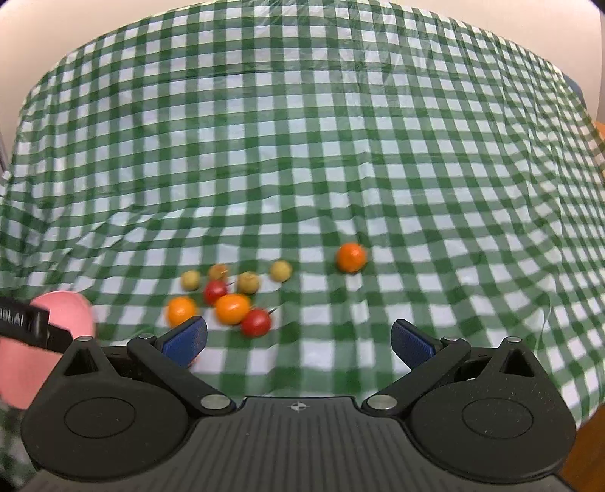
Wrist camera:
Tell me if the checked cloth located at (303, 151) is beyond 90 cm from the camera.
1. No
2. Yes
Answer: 1. No
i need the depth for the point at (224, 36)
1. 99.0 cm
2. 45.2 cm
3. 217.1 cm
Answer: 2. 45.2 cm
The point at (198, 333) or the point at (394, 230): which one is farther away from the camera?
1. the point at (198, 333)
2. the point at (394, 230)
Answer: 2. the point at (394, 230)
